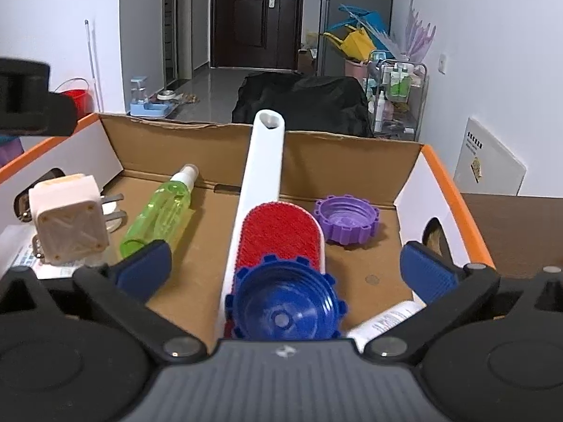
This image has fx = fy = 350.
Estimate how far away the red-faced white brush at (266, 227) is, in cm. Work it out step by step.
True span ≈ 5.4 cm
Edges: (234, 221), (323, 238)
Apparent span = √((323 - 234)² + (238 - 221)²) = 91 px
Distance = focal length × true span / apparent span = 350 × 5.4 / 91 = 20.8 cm
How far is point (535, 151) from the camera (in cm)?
76.7
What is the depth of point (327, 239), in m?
0.268
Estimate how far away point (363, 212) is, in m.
0.283
